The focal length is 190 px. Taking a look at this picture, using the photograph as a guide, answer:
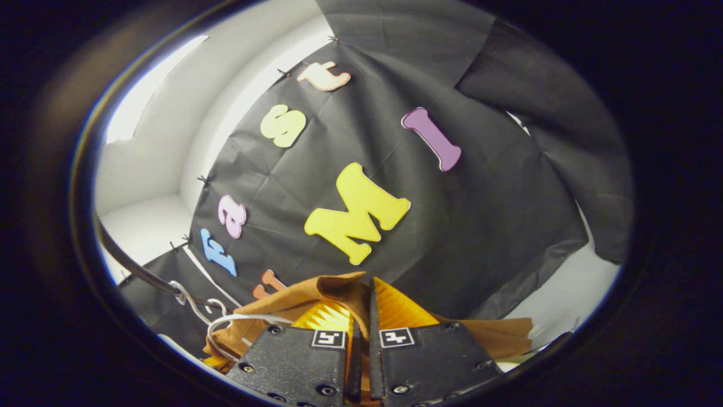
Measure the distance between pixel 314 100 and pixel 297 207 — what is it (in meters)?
0.591

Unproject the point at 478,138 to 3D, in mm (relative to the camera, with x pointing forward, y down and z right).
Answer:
(642, -358, 523)

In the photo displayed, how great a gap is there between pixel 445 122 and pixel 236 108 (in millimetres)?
1205

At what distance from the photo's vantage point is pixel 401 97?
0.660m

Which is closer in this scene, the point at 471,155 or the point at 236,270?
the point at 471,155

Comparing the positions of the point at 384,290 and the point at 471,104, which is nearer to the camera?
the point at 384,290

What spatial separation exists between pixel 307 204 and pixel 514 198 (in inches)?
38.60

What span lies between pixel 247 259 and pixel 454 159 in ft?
3.764

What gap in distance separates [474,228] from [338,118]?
2.675 feet

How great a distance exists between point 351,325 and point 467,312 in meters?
1.128

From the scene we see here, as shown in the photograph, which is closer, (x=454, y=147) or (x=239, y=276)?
(x=454, y=147)

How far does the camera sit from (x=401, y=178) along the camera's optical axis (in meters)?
0.690

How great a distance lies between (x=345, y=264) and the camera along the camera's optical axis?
0.743 m

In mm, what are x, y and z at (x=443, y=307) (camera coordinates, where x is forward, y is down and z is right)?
(756, 598, 430)

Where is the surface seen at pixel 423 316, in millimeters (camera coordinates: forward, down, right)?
(83, 71, 35)

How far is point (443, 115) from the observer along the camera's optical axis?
653mm

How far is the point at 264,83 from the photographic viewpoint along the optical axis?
0.748m

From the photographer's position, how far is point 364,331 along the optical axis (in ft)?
0.255

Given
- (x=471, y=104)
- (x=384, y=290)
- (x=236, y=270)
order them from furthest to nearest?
(x=236, y=270) → (x=471, y=104) → (x=384, y=290)

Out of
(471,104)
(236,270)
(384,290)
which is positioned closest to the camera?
(384,290)

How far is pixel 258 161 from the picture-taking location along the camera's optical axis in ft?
2.488

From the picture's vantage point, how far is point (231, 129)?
0.769 m

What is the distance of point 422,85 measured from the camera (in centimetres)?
63.3
